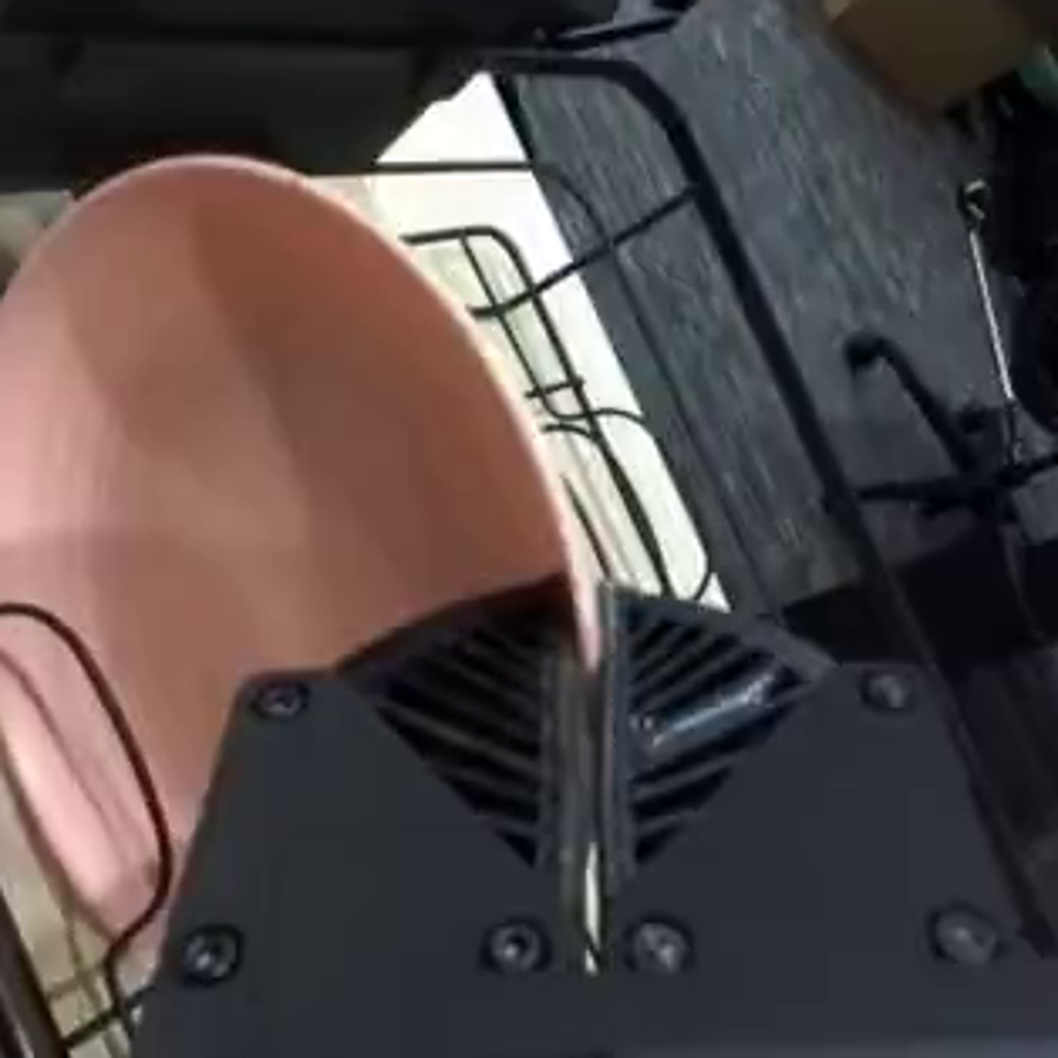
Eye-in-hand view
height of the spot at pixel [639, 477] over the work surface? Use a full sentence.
Measured up from the work surface, the spot at pixel [639, 477] is at 0.0 centimetres.
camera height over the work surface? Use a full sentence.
The camera is 30.5 centimetres above the work surface.
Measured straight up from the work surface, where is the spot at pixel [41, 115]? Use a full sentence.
Relative to the work surface, the height of the spot at pixel [41, 115] is 6.9 centimetres.
